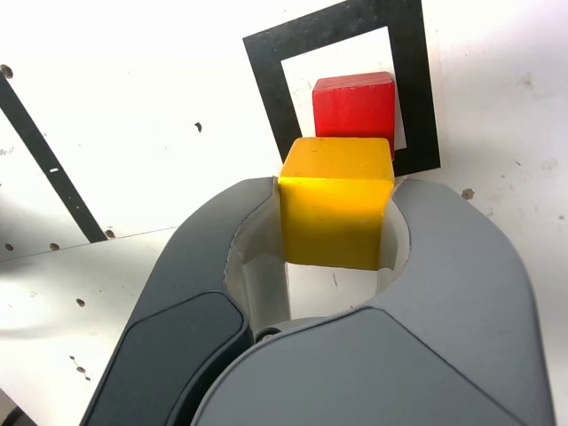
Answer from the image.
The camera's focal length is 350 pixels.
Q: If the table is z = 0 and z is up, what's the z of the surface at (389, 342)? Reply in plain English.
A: Its height is 176 mm.
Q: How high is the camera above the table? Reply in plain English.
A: The camera is at 219 mm.
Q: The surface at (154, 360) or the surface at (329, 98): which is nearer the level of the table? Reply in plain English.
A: It's the surface at (329, 98).
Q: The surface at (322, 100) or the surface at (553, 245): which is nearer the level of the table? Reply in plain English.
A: It's the surface at (553, 245).
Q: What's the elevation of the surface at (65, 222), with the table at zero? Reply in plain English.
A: Its height is 0 mm.
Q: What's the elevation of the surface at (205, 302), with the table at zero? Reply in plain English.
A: It's 167 mm up.
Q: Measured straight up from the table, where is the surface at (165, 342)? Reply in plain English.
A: Its height is 177 mm.
